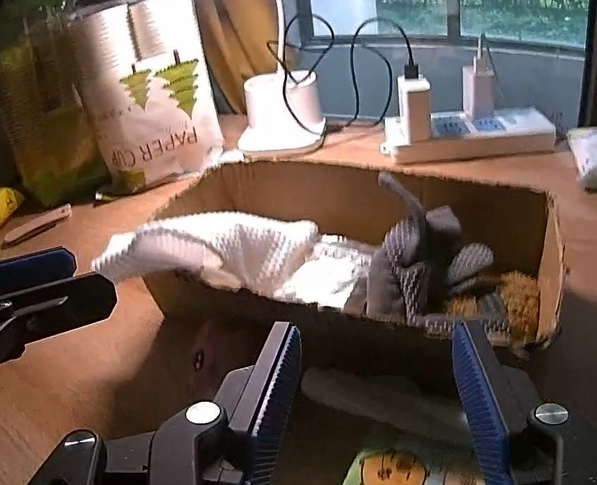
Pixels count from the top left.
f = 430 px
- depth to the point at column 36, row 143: 448 mm
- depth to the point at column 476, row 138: 415 mm
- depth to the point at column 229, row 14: 508 mm
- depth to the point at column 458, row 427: 173 mm
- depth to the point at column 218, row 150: 509 mm
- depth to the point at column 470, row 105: 441 mm
